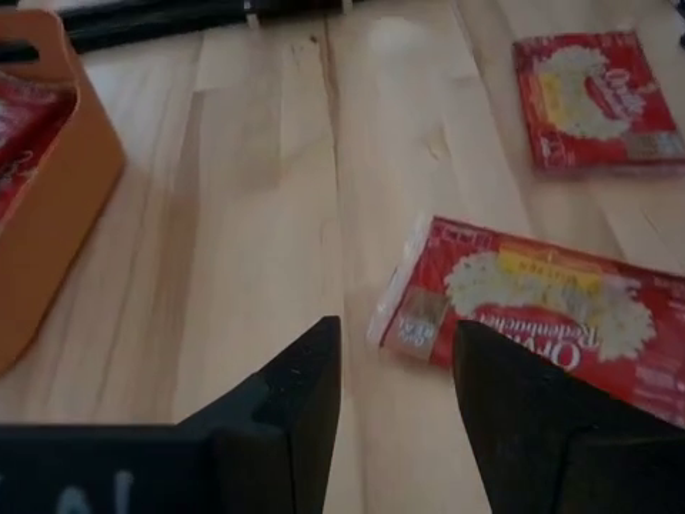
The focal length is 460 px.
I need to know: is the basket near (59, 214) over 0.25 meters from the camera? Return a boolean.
true

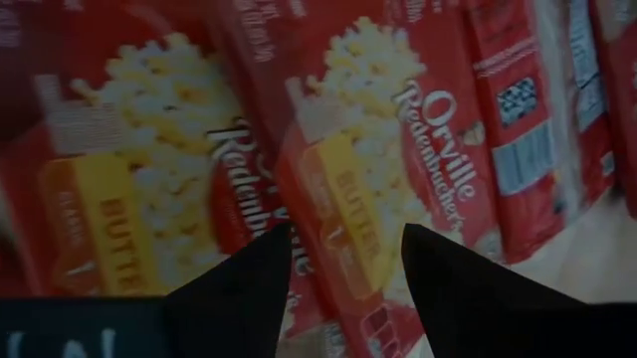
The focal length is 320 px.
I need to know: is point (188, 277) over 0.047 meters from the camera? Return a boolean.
true

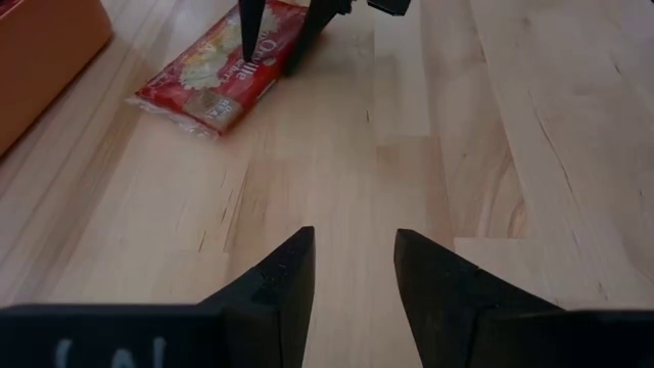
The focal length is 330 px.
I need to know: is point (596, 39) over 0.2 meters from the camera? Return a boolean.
true

